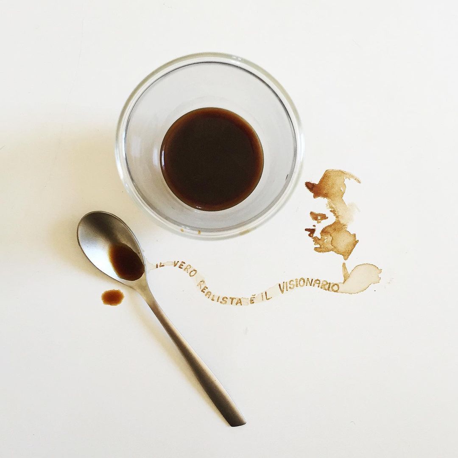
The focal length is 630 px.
The real-world distance between the coffee surface at (211, 159) and the spoon handle at (199, 367) is approximately 87 mm.
Straight-line distance, the thick glass rim at (183, 63) to the metal spoon at (97, 253): 86 mm.
The camera's distance to the spoon handle comes out to 262 mm.
The camera sees the coffee surface at (211, 159) at a depth of 256 mm.
